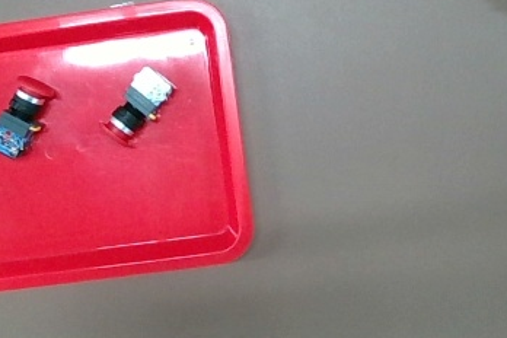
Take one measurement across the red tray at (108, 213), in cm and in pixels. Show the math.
True size ≈ 26.0 cm
Edges: (57, 16), (92, 279)
Size in the image = √((92 − 57)² + (279 − 16)²) = 265 px
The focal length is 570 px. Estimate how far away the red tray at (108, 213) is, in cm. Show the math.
Depth = focal length × true size ÷ size in the image = 570 × 26.0 ÷ 265 = 55.9 cm
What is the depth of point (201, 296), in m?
0.590
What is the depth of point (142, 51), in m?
0.574
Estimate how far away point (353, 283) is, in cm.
58.7
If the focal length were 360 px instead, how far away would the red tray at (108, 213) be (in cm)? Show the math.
Depth = focal length × true size ÷ size in the image = 360 × 26.0 ÷ 265 = 35.3 cm
